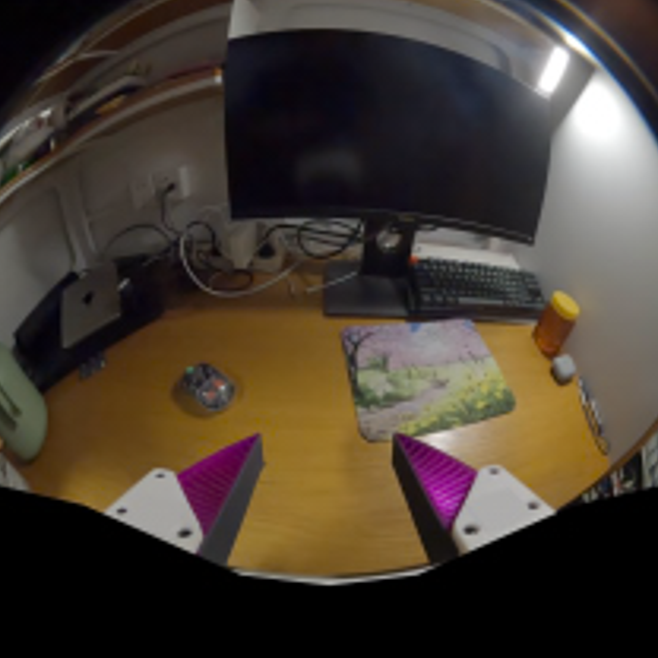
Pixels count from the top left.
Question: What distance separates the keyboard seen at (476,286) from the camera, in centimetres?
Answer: 50.2 cm.

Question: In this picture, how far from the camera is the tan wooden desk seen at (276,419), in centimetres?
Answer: 35.4 cm.

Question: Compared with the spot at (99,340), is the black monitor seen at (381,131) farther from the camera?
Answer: No.

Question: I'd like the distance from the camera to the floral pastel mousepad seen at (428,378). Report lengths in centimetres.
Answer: 40.8 cm.

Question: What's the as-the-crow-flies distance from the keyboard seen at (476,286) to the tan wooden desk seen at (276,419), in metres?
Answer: 0.448 m.

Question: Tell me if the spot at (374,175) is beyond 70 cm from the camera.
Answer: No.

